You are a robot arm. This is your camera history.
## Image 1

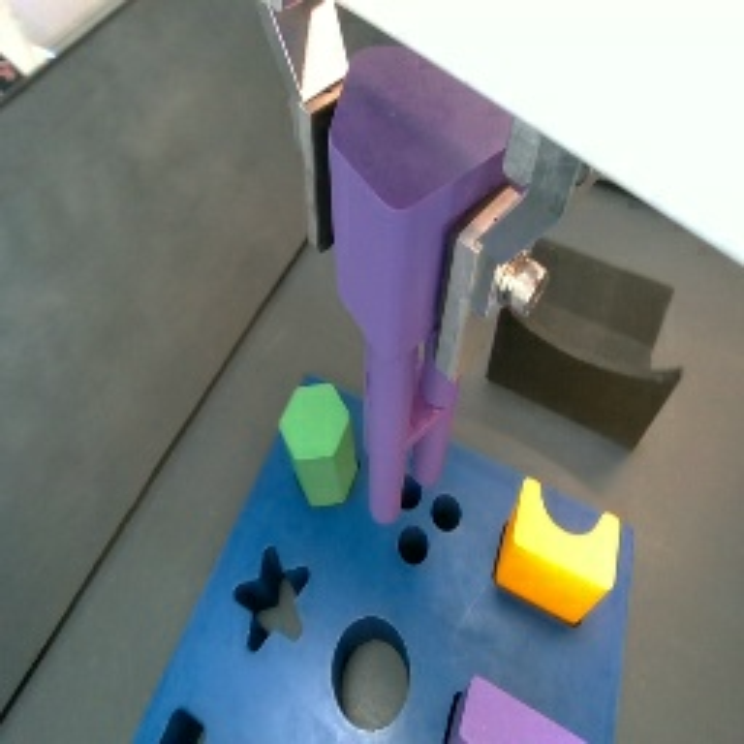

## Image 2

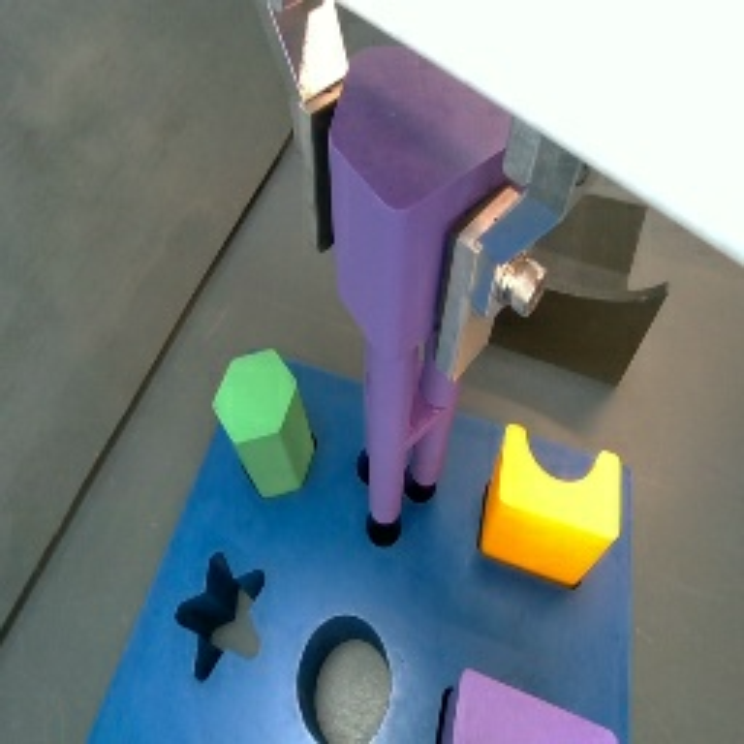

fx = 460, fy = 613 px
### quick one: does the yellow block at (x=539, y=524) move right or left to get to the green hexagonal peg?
left

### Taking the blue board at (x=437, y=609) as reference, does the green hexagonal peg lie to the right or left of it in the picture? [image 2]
left

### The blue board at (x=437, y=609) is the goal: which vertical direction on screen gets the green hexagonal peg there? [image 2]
down

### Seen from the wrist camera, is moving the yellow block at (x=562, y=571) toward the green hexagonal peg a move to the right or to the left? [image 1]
left

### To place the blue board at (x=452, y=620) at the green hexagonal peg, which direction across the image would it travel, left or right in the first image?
left

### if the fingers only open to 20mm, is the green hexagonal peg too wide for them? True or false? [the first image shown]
true

